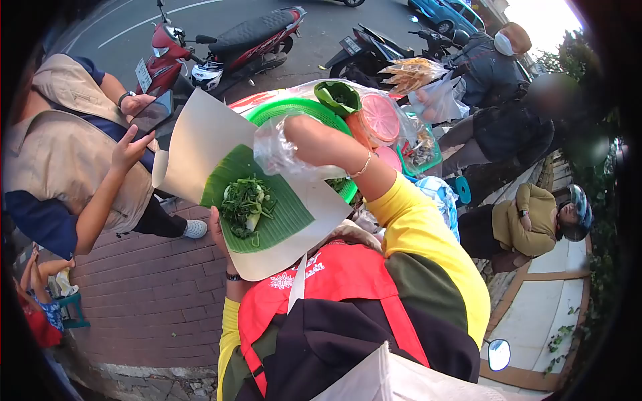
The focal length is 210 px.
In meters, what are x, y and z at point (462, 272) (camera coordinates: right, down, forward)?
(0.162, 0.082, 0.176)

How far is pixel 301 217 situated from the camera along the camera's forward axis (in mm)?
394

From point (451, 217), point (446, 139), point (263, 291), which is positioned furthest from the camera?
point (446, 139)

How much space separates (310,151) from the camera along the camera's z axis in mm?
281

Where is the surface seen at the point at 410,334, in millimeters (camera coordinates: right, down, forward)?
(89, 130, 149)

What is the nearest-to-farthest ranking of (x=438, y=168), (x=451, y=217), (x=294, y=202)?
(x=294, y=202) → (x=451, y=217) → (x=438, y=168)

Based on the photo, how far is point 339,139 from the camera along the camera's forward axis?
0.917ft

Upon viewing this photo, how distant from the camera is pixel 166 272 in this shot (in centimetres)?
109.1

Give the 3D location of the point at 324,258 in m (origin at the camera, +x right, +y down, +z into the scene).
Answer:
(0.012, 0.091, 0.303)

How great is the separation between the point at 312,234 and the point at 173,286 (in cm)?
135.7

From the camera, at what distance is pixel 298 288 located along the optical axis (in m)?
0.282

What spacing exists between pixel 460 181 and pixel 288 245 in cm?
166.5

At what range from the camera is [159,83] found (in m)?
0.795

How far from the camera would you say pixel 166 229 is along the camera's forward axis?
816mm

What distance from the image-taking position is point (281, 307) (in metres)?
0.251

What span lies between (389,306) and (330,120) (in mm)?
549

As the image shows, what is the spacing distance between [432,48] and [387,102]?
213.5cm

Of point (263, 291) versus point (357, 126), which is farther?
point (357, 126)

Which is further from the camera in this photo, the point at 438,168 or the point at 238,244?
the point at 438,168

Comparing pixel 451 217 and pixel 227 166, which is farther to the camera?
pixel 451 217

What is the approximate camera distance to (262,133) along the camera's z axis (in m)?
0.319

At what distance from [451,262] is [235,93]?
1.868 metres

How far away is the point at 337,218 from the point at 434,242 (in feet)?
0.623
